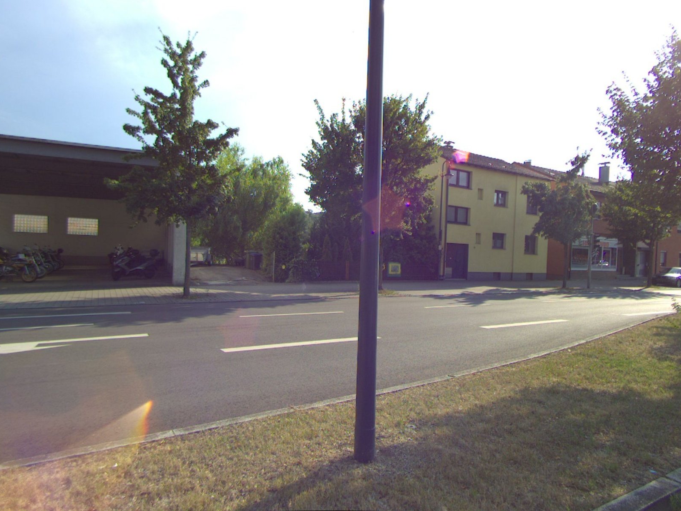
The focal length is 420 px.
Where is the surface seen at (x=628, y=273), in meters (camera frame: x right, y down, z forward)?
(25.59, 1.52, 37.67)

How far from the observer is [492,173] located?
27.8 m

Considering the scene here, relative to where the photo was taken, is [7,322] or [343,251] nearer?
[7,322]

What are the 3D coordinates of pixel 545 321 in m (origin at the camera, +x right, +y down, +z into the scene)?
(4.91, 1.52, 10.11)

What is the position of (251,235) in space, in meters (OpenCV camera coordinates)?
(-5.91, -1.25, 27.65)

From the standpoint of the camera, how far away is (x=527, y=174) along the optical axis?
97.6ft

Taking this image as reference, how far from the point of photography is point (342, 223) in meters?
27.9

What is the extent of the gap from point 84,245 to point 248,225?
1405 centimetres

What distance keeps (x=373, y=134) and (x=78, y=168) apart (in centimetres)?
2037

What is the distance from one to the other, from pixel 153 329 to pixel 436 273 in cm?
2010

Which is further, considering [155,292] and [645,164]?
[155,292]

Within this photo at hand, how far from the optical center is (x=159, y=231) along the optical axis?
113 ft

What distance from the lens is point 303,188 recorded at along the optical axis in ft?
58.5

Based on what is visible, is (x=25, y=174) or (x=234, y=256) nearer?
(x=25, y=174)

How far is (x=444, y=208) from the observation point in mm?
25507

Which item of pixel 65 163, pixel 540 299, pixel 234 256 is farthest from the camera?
pixel 234 256

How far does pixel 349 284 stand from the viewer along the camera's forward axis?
19.5 m

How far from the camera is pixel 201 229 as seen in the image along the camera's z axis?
2746 centimetres

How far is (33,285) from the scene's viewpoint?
1453 cm

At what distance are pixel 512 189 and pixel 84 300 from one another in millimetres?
26263

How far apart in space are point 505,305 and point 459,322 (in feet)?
15.1

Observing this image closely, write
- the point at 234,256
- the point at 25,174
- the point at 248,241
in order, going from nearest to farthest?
the point at 25,174, the point at 234,256, the point at 248,241

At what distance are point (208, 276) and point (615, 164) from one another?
50.8ft
